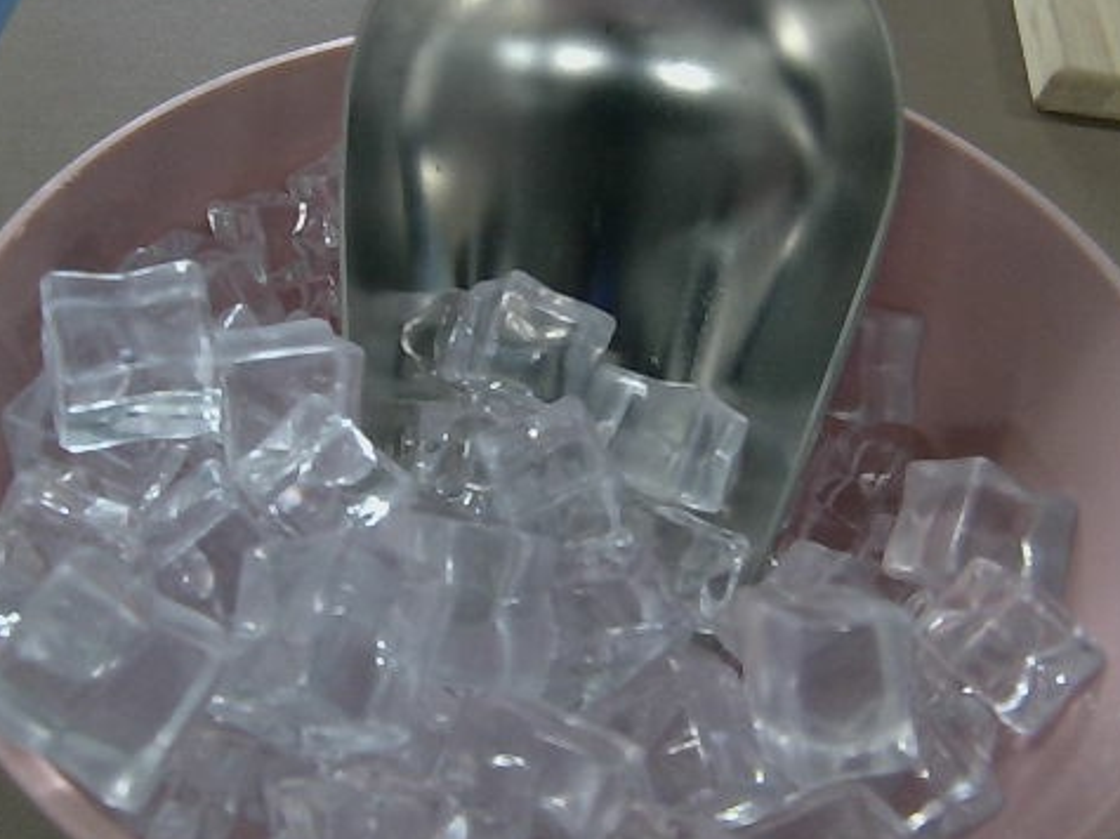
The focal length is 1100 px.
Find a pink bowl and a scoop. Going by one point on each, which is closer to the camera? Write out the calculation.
Pink bowl: at (1055, 375), depth: about 21.8 cm
Scoop: at (623, 93), depth: about 19.3 cm
Comparison: 19.3 < 21.8
Closer: scoop
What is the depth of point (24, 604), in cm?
15.8
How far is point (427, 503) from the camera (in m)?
0.172
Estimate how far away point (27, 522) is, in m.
0.171
